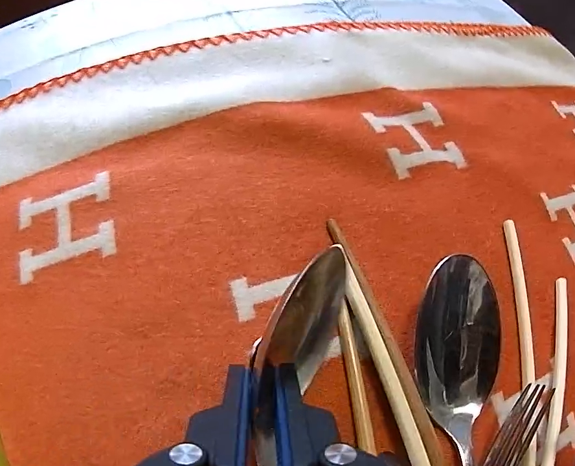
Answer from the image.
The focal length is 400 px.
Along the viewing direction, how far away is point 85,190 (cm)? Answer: 16.2 centimetres
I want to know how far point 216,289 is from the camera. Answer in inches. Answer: 5.8 inches
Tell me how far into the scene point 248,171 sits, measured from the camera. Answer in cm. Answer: 17.5 centimetres
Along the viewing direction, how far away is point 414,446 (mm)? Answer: 115 millimetres
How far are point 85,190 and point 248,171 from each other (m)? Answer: 0.074 metres
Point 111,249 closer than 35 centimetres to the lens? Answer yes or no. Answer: yes
